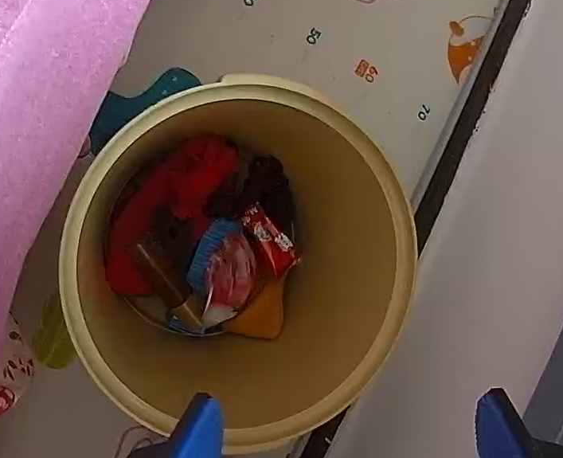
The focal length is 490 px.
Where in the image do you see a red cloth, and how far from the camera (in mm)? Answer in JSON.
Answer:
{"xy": [187, 176], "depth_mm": 535}

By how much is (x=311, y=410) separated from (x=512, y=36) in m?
0.662

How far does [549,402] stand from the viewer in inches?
13.67

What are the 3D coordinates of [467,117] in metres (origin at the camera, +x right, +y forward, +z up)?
(0.282, 0.705, 0.177)

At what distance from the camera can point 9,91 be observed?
0.610 ft

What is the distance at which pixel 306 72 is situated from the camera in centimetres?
64.6

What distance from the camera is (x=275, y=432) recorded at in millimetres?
383

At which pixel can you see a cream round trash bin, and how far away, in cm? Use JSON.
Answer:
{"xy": [347, 223], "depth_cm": 49.0}

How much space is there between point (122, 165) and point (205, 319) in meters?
0.221

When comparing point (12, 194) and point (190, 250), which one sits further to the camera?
point (190, 250)

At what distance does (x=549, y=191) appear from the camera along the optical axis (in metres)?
0.505

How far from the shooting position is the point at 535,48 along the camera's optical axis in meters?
0.633

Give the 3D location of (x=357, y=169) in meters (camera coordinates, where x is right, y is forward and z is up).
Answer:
(0.064, 0.412, 0.051)

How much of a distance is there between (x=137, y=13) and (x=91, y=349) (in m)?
0.226

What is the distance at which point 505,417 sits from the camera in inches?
3.61

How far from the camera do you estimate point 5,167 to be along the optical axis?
219 millimetres

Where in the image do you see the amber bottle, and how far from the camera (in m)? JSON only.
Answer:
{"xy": [159, 275], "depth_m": 0.542}

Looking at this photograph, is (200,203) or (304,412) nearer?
(304,412)

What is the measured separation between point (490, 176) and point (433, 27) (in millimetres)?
269

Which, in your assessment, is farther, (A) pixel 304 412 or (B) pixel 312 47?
(B) pixel 312 47
